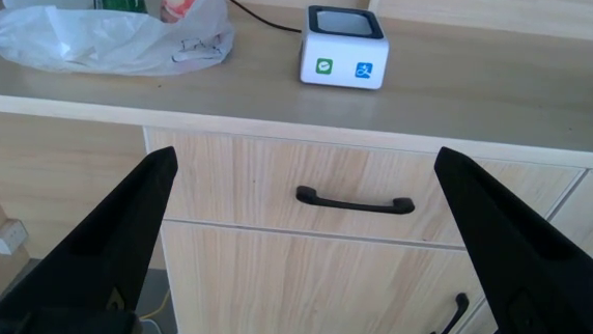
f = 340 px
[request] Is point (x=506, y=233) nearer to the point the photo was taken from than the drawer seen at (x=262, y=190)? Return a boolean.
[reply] True
